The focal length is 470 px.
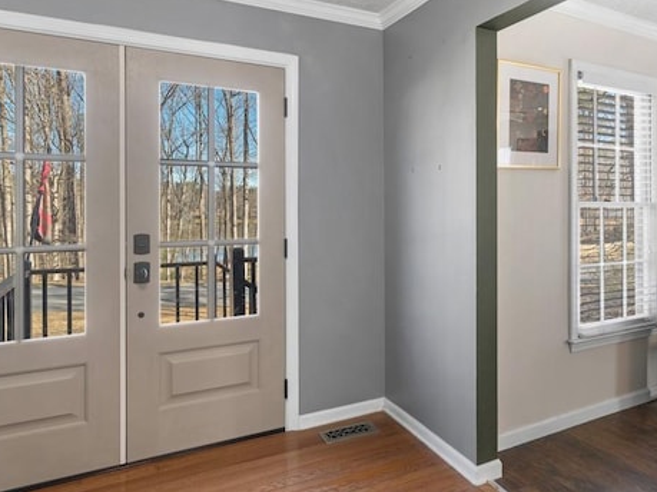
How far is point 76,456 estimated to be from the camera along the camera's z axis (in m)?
2.41

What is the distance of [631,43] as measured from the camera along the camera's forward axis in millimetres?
2900

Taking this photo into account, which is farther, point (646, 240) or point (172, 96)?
point (646, 240)

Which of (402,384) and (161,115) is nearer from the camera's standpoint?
(161,115)

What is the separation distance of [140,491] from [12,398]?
73cm

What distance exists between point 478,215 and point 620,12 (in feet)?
5.87

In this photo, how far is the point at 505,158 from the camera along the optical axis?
2510 millimetres

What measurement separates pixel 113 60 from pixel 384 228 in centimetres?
178

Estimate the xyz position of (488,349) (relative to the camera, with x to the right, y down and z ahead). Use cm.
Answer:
(78, 50, 228)

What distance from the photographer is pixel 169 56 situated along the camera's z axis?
8.01ft

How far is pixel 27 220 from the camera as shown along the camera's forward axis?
2265 mm

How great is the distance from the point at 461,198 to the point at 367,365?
1.31 meters

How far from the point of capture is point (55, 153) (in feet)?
7.47

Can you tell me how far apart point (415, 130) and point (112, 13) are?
1681mm

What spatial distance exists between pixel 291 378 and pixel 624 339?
215cm

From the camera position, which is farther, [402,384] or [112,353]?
[402,384]

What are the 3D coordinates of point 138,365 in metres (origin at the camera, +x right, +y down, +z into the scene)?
(-0.97, 0.61, 2.50)

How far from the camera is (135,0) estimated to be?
7.70ft

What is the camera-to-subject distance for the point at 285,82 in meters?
2.69

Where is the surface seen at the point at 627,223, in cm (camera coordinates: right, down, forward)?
(197, -15, 298)

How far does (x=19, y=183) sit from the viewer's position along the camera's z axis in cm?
223
